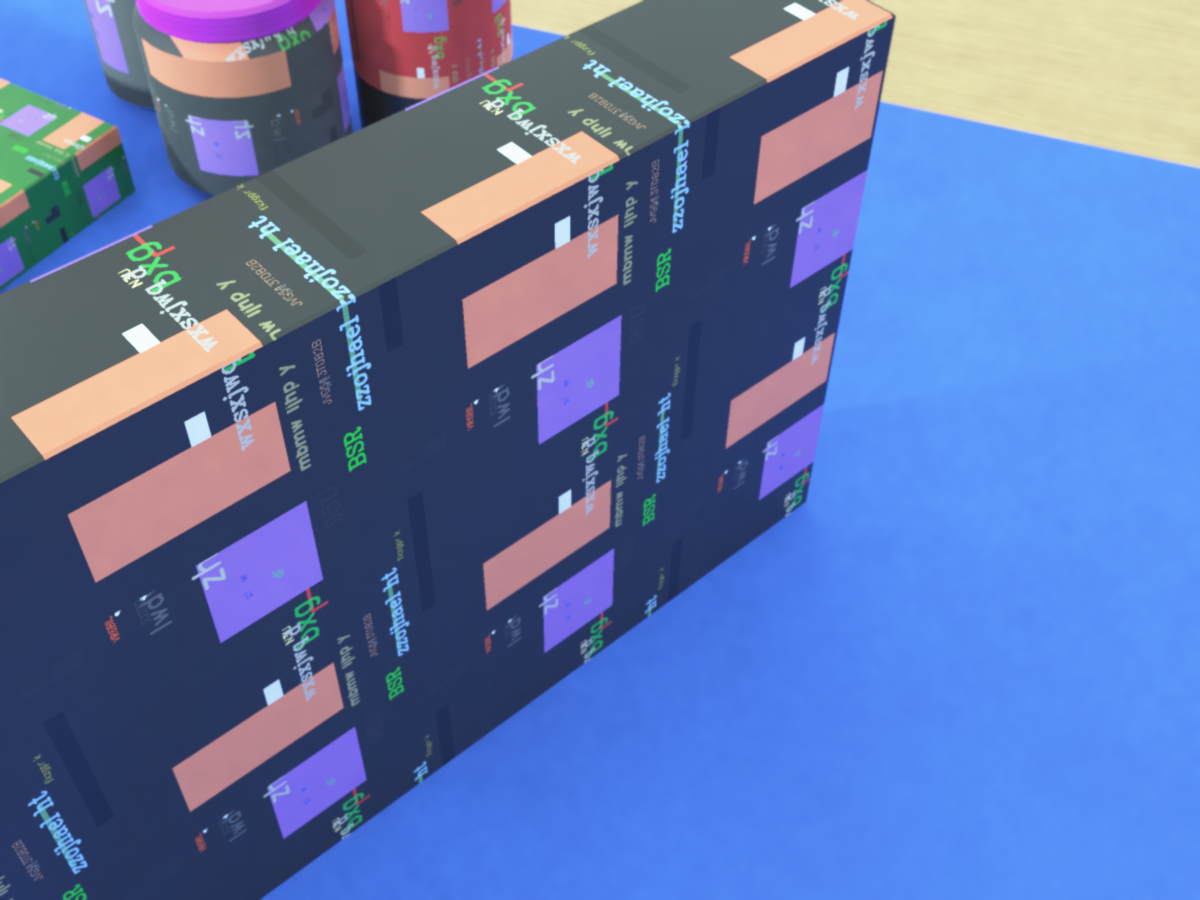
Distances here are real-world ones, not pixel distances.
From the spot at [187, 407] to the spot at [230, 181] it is 0.381 metres.
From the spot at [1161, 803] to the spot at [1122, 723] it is 0.030 metres.
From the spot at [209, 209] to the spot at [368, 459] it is 0.069 metres.
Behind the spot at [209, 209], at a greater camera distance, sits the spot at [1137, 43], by 1.755 metres.
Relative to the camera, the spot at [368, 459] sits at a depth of 0.341 metres.
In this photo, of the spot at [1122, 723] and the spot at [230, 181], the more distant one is the spot at [230, 181].
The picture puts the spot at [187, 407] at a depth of 0.290 metres.
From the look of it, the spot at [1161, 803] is 0.455 metres from the camera.
